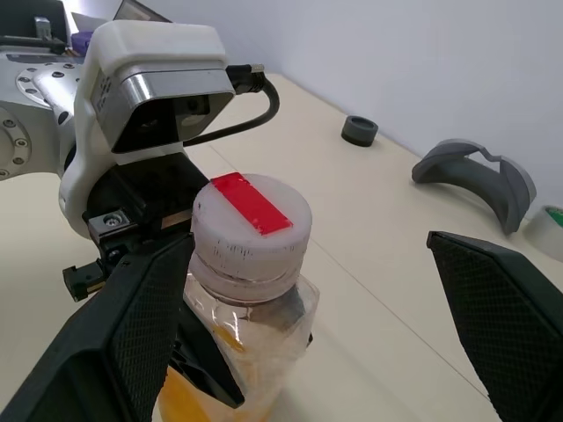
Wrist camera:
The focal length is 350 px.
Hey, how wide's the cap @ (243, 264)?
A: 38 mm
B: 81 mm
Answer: A
